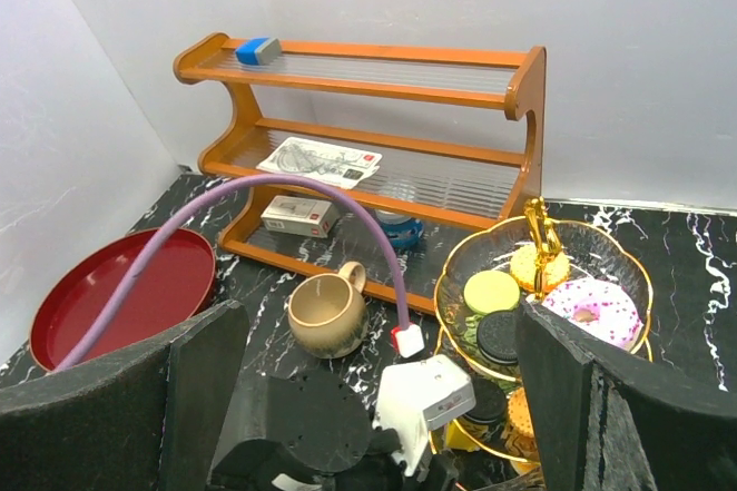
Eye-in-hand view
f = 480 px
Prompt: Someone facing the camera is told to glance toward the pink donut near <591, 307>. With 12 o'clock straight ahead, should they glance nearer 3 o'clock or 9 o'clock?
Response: 9 o'clock

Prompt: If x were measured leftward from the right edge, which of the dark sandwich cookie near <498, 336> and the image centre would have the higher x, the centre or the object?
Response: the centre

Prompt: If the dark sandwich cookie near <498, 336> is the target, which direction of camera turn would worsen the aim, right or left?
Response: left

